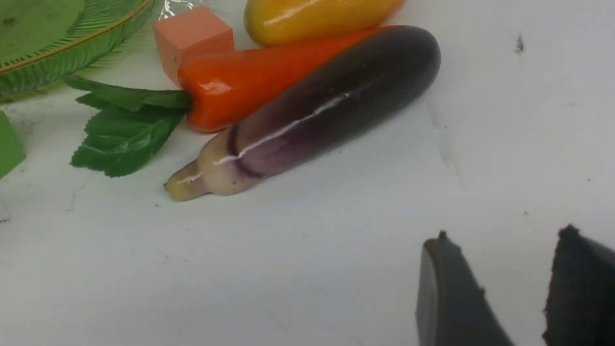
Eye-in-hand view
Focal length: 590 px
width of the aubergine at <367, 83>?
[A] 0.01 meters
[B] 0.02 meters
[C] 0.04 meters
C

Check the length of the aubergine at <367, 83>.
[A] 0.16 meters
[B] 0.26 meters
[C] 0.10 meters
A

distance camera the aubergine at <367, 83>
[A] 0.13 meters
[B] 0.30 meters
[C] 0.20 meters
B

